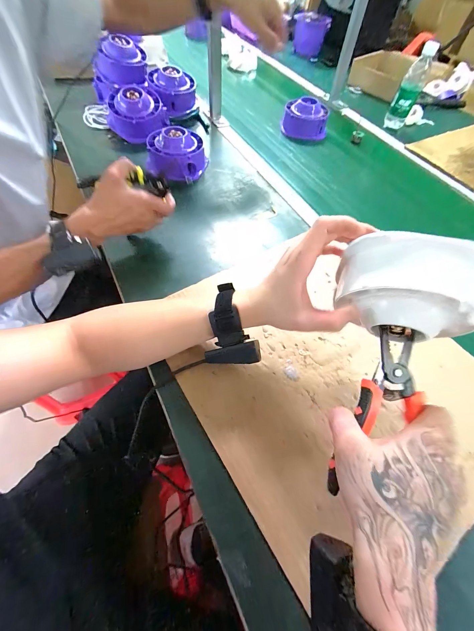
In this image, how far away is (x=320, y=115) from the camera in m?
0.748

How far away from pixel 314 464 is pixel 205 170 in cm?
63.3

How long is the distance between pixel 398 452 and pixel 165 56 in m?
1.388

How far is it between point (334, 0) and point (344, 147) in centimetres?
96.3

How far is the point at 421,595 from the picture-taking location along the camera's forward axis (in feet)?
0.546

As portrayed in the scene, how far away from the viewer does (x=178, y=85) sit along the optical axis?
687 millimetres

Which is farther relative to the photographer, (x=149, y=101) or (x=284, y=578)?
(x=149, y=101)

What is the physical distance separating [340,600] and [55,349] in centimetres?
34.9

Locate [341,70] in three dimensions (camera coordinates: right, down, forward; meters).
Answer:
(0.331, -0.776, 0.819)

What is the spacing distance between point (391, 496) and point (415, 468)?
0.029 m

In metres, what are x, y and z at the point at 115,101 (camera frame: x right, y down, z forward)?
(-0.300, -0.529, 0.639)

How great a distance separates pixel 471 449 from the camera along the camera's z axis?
1.083 feet

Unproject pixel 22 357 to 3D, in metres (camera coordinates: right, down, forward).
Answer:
(-0.228, 0.044, 0.276)

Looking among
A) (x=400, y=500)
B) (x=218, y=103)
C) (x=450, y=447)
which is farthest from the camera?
(x=218, y=103)

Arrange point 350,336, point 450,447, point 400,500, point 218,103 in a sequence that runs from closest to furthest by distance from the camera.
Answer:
1. point 400,500
2. point 450,447
3. point 350,336
4. point 218,103

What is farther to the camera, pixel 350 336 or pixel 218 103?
pixel 218 103

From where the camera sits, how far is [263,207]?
0.575 meters

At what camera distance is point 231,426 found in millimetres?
328

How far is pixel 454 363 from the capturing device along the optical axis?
0.390 meters

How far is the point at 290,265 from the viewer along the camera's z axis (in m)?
0.269

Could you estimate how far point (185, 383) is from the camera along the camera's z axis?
0.351m

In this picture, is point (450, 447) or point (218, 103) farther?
point (218, 103)

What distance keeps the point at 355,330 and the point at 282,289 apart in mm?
199
